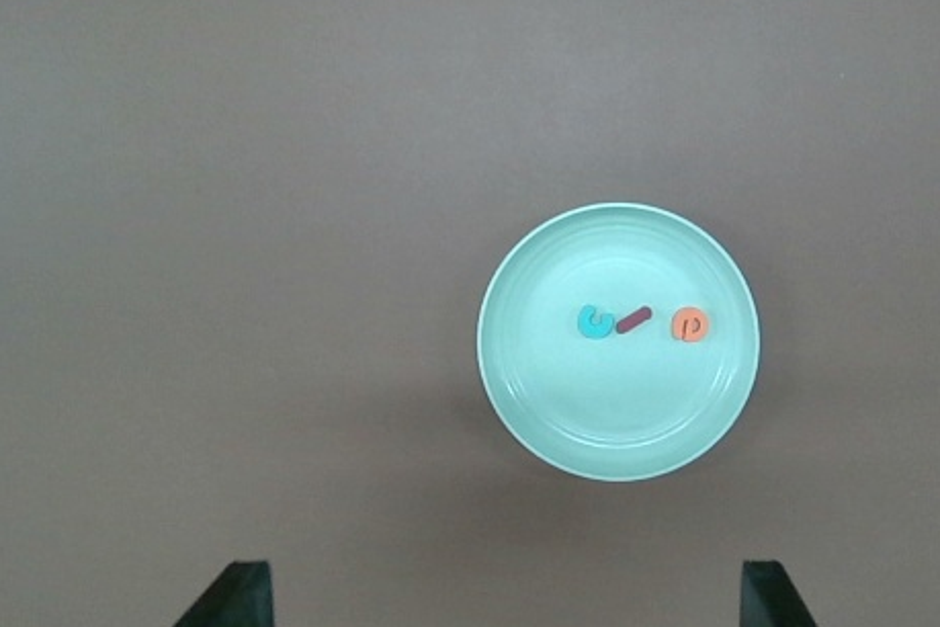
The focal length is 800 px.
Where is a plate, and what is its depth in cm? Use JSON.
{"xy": [609, 400], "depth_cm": 57.9}
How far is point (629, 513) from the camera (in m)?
0.592
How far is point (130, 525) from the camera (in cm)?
60.4
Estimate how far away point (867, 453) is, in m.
0.583
